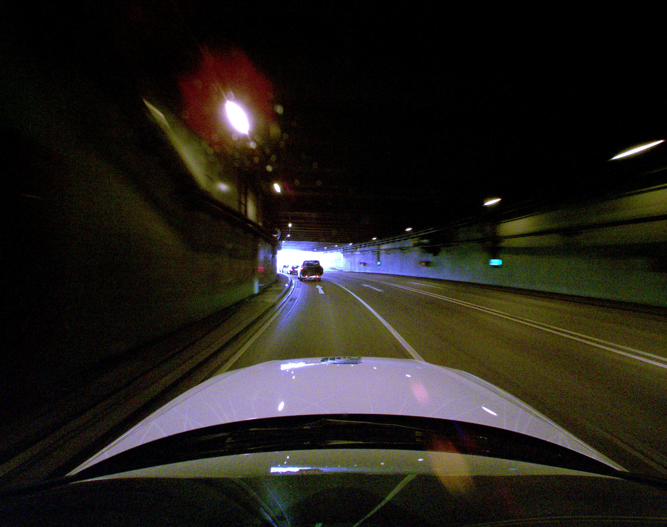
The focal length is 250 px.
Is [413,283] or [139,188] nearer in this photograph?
[139,188]

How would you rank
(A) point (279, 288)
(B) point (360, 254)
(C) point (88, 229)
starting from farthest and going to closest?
(B) point (360, 254)
(A) point (279, 288)
(C) point (88, 229)

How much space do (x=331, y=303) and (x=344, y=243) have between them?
1206 inches

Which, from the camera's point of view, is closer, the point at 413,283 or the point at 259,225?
the point at 259,225

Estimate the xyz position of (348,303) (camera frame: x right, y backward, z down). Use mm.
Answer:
(399, -9526, 1576)

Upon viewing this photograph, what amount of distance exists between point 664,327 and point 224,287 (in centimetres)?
1095

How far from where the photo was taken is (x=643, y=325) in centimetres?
548

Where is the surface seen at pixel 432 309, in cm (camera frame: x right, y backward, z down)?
(301, -796, 149)

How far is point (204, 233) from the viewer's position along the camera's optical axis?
6705 millimetres

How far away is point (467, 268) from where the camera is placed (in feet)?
56.1

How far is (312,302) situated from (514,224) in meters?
11.4

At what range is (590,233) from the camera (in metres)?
9.41

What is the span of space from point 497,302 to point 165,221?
10162 mm

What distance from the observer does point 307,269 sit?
66.4ft

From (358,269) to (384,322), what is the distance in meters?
34.4

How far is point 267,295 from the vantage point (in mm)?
11617

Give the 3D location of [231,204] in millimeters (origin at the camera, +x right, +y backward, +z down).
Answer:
(-3707, -8642, -1970)

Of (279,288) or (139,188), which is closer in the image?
(139,188)

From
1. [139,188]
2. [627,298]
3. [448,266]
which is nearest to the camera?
[139,188]

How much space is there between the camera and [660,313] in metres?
6.46

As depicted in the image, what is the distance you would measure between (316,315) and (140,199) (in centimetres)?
490

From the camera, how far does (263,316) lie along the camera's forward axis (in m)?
7.44

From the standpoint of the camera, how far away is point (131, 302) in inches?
166
